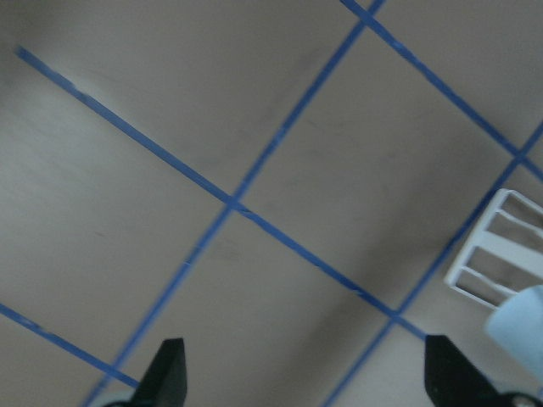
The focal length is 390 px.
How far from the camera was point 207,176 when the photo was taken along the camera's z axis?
1.426 feet

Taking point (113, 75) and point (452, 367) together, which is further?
point (113, 75)

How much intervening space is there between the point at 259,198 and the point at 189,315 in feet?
0.524

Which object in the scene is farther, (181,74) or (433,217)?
(433,217)

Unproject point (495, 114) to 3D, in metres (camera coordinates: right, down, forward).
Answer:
(0.250, -0.100, 0.444)

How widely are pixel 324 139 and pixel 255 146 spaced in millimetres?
76

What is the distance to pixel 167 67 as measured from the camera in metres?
0.414

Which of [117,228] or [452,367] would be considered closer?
[452,367]

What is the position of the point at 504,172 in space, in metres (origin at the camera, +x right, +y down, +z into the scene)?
(0.268, -0.036, 0.456)

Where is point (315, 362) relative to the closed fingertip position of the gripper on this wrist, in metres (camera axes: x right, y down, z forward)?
(0.039, 0.136, 0.319)

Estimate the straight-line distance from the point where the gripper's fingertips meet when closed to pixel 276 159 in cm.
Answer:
29.6

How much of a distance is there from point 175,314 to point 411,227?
29.2 cm

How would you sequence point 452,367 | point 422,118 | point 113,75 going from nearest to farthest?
point 452,367, point 113,75, point 422,118

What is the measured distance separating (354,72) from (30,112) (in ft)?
1.133

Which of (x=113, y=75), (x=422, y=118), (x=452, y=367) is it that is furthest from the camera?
(x=422, y=118)

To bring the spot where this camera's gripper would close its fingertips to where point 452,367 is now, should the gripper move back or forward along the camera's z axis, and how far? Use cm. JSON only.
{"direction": "back", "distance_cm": 3.8}

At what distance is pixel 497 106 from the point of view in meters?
0.442

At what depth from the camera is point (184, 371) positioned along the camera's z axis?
14.5 centimetres

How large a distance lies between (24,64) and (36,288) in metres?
0.242

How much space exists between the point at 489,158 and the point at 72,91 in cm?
46.4

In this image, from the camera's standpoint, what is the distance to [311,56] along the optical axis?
422mm

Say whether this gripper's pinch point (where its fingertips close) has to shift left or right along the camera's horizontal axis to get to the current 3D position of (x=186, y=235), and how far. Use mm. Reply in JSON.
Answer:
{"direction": "left", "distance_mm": 110}

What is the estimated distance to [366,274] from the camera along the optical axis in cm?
46.5

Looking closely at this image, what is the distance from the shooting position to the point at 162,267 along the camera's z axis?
17.64 inches

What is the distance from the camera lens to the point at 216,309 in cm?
46.0

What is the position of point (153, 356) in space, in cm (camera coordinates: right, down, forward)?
(-14.1, 18.0, 46.4)

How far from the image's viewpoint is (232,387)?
1.567 ft
